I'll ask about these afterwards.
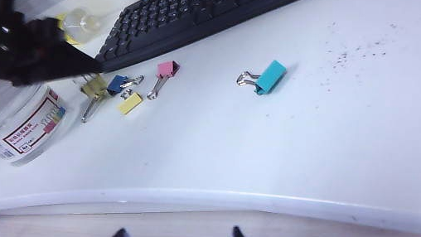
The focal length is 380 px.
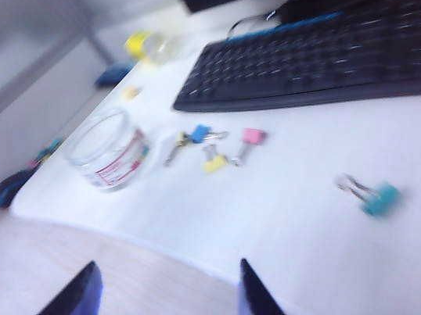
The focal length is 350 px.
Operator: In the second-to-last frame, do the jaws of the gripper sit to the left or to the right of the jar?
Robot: Right
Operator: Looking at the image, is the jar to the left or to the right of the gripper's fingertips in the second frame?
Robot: Left
